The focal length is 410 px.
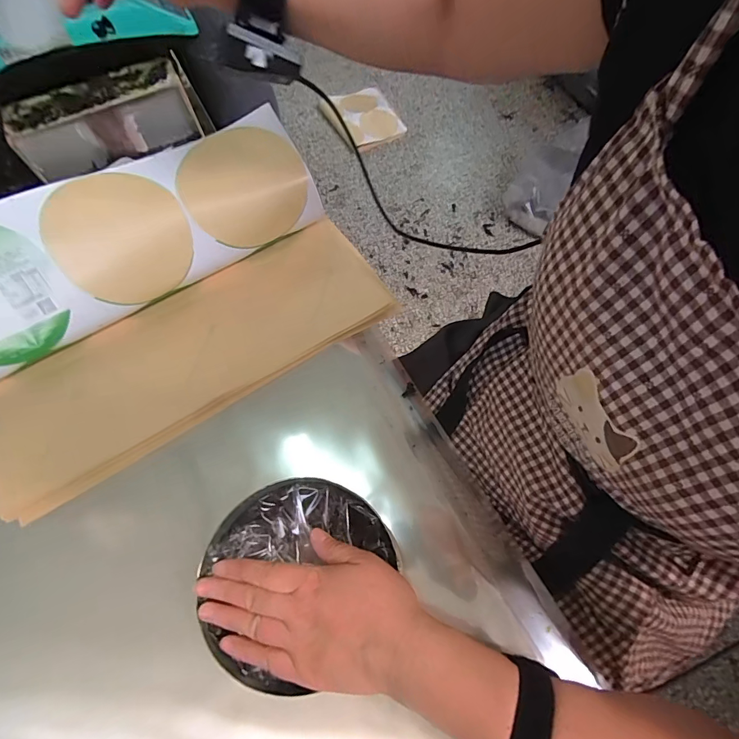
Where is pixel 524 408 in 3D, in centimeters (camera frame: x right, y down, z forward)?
(14.7, 3.8, 38.4)

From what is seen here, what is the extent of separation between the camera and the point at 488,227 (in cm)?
140.5

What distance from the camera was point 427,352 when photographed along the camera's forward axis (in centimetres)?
52.0

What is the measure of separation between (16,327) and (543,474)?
1.939 ft

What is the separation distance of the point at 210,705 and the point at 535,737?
276 millimetres

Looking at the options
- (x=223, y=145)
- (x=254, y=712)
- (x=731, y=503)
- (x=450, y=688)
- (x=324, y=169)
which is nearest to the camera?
(x=731, y=503)

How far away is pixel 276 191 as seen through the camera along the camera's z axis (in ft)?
1.79

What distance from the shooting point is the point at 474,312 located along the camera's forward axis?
49.43 inches

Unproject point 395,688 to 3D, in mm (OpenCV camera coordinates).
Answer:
(18, 216, 259)

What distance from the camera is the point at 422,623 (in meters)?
0.27

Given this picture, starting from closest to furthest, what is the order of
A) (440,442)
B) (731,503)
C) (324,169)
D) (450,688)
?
(731,503) → (450,688) → (440,442) → (324,169)

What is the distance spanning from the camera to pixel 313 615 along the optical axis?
294 mm

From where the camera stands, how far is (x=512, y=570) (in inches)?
16.34

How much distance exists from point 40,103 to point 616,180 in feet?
2.52

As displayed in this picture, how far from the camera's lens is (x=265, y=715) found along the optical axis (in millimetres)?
328

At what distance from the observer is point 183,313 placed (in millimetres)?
521

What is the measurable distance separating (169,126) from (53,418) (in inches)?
19.12

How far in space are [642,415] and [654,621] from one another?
230 millimetres

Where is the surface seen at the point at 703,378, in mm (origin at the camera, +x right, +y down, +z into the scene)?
(158, 5, 194)

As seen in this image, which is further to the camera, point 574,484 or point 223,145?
point 223,145

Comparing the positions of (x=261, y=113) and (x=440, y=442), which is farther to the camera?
(x=261, y=113)

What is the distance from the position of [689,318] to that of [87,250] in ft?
1.92

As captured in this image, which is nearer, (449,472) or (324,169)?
(449,472)
